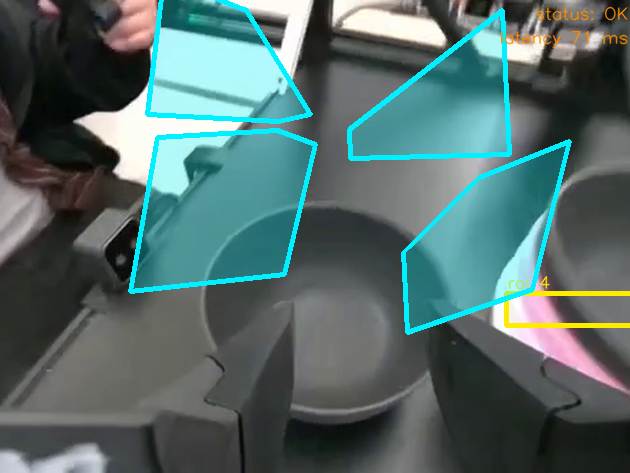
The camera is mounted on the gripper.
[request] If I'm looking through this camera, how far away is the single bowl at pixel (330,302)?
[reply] 32.5 centimetres
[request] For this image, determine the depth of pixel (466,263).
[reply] 38.1 centimetres
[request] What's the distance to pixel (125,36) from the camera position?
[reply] 43.4 centimetres
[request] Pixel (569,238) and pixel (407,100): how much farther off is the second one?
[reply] 30.6 centimetres
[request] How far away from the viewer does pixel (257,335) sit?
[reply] 8.2 centimetres
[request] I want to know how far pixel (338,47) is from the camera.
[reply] 66.1 centimetres
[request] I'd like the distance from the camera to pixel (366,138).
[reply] 50.7 centimetres
